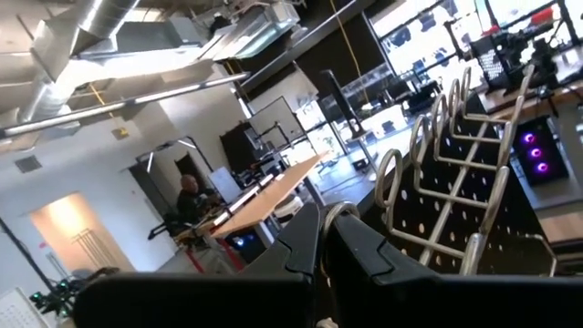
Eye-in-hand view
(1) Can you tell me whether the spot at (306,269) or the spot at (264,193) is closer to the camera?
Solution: spot at (306,269)
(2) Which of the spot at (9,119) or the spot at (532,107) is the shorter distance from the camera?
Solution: spot at (532,107)
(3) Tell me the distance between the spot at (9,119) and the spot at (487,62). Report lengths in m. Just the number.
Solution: 4.78
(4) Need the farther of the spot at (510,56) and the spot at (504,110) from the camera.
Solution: spot at (510,56)
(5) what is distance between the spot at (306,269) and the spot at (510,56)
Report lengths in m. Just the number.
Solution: 2.90
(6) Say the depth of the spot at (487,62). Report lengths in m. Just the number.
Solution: 2.37
